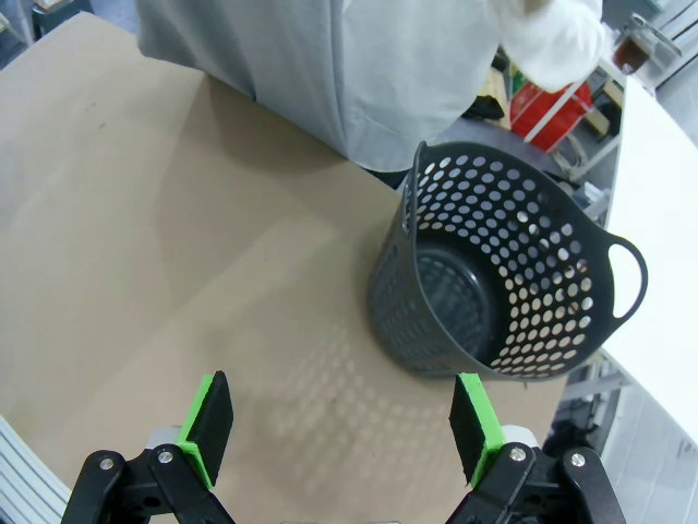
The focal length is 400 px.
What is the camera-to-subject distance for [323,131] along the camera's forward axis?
537mm

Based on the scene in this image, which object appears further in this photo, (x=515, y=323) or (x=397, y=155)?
(x=397, y=155)

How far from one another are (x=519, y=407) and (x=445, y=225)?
279 mm

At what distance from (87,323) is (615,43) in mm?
2305

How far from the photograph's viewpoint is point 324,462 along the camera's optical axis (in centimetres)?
42.4

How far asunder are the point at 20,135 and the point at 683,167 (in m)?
1.75

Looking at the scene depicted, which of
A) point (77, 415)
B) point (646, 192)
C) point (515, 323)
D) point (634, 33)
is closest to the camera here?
point (77, 415)

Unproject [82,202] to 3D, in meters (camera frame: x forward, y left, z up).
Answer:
(0.458, 0.373, 0.099)

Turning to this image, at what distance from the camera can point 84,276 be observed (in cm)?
42.7

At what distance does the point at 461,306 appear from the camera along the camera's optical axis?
0.54 m

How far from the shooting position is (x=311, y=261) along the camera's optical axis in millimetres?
509

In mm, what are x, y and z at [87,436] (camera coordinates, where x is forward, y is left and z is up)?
(363, 307, -190)

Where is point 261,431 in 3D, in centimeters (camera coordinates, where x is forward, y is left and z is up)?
(42.1, 10.1, -18.0)

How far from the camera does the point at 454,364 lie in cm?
33.7

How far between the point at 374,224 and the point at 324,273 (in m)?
0.11

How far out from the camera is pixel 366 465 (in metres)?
0.43

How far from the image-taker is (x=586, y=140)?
2.35 meters

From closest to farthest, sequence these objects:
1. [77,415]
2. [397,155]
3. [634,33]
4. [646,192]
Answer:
[77,415], [397,155], [646,192], [634,33]

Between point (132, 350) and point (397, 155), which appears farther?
point (397, 155)

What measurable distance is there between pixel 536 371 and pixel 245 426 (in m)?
0.32

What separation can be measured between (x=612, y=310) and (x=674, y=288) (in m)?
0.61

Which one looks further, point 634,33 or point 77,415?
point 634,33

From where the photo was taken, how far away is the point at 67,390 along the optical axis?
0.37 meters
